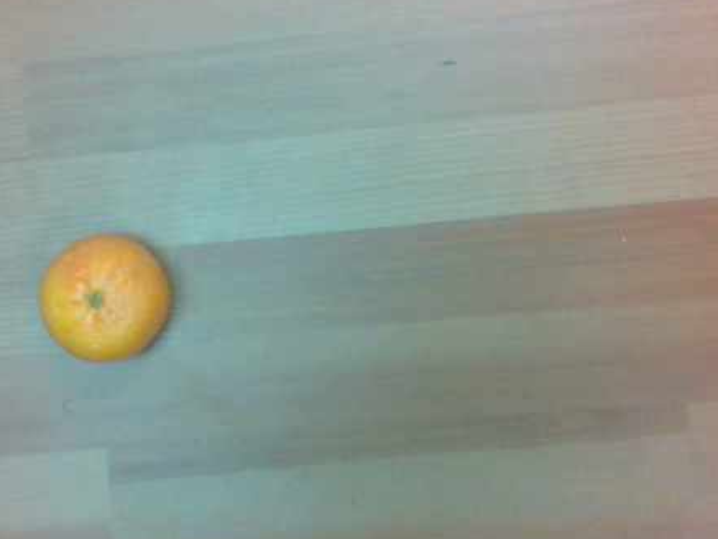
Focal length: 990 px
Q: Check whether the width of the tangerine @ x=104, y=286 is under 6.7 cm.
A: yes
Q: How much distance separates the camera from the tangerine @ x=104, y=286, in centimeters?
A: Measured from the camera, the tangerine @ x=104, y=286 is 39.1 cm away.
